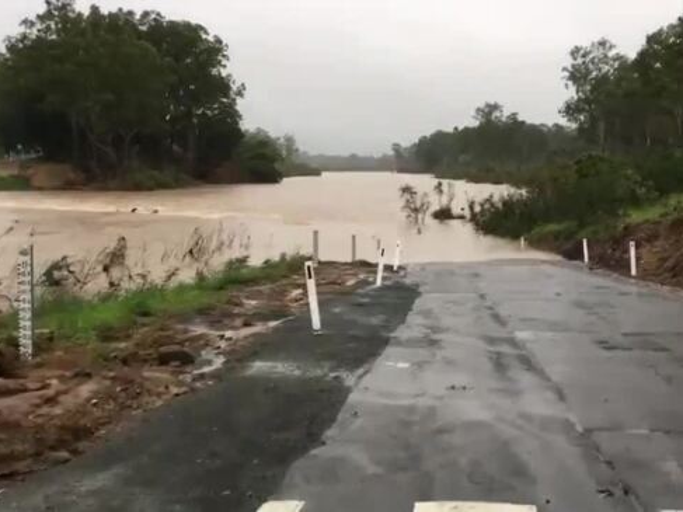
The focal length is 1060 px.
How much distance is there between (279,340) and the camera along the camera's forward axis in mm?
13117

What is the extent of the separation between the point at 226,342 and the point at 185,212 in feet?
168

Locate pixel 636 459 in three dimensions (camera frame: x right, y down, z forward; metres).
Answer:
(1.95, 1.34, 7.05)

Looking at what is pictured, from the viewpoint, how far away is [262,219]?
60059mm

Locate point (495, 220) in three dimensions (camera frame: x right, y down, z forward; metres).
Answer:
(8.06, -1.83, 55.48)

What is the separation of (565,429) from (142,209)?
59.2 metres

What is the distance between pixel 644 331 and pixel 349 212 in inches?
2196

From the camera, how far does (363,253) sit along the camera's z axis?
43477mm

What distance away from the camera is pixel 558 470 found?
6.75 metres

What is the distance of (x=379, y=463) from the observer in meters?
6.97

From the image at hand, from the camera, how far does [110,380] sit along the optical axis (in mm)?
9697

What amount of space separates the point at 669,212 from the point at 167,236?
22033 millimetres

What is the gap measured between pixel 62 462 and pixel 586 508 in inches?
138

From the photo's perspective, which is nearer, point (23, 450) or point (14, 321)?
point (23, 450)

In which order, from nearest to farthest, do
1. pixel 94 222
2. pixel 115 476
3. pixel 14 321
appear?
pixel 115 476 → pixel 14 321 → pixel 94 222

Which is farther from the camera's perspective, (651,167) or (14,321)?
(651,167)

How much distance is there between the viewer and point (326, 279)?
81.7 ft

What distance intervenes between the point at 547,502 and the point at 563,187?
43.8m

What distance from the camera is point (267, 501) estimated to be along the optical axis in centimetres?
609

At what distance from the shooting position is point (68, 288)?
67.0 feet

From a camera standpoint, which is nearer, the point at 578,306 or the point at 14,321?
the point at 14,321

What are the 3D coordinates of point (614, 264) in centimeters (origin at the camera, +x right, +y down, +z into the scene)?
(847, 26, 3302)

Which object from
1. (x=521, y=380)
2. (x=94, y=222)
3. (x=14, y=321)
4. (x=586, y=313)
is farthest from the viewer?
(x=94, y=222)
